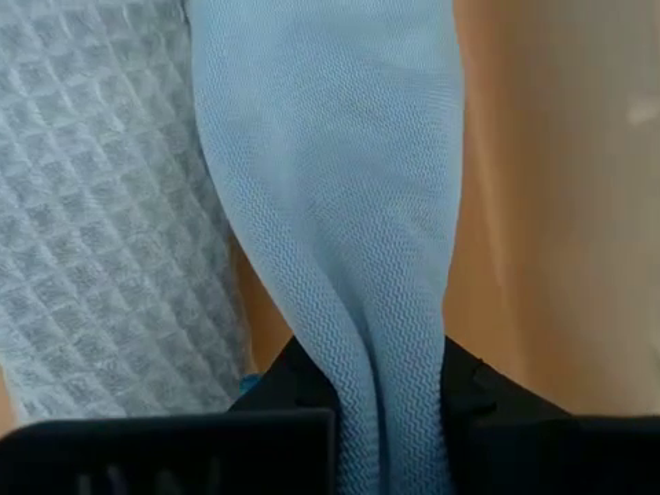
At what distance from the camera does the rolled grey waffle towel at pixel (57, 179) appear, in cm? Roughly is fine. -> approx. 9 cm
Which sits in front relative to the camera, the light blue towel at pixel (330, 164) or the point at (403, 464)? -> the point at (403, 464)
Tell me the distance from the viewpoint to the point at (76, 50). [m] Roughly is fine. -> approx. 0.09 m
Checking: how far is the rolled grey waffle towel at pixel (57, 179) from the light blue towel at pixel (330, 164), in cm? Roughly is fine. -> approx. 6 cm
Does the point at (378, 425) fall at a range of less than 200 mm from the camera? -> yes
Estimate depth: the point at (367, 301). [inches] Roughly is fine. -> approx. 3 in
